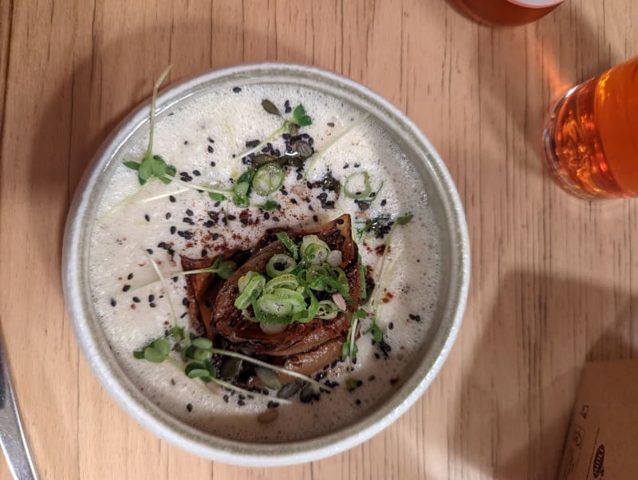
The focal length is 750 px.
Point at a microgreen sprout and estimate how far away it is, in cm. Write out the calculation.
Location: (203, 360)
Endpoints: (135, 351), (329, 389)
Size in the image = √((329 − 135)² + (389 − 351)²) = 198 px
Actual size ≈ 8.6 cm
Distance from the camera = focal length × actual size ÷ size in the image = 750 × 8.6 ÷ 198 = 32.6 cm
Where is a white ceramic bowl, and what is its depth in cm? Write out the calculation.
Location: (445, 300)
Endpoints: (75, 322), (461, 217)
Size in the image = √((461 − 75)² + (322 − 217)²) = 400 px
Actual size ≈ 16.5 cm
Distance from the camera = focal length × actual size ÷ size in the image = 750 × 16.5 ÷ 400 = 30.9 cm
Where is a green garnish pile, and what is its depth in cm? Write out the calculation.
Location: (294, 284)
Endpoints: (235, 307), (340, 267)
Size in the image = √((340 − 235)² + (307 − 267)²) = 112 px
Actual size ≈ 4.9 cm
Distance from the camera = focal length × actual size ÷ size in the image = 750 × 4.9 ÷ 112 = 32.8 cm
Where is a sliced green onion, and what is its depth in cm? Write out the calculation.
Location: (281, 302)
Endpoints: (256, 302), (305, 302)
Size in the image = 305 − 256 = 49 px
Actual size ≈ 2.1 cm
Distance from the camera = focal length × actual size ÷ size in the image = 750 × 2.1 ÷ 49 = 32.1 cm
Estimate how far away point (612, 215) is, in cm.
37.6
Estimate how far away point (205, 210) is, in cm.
33.6
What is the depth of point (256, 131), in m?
0.34
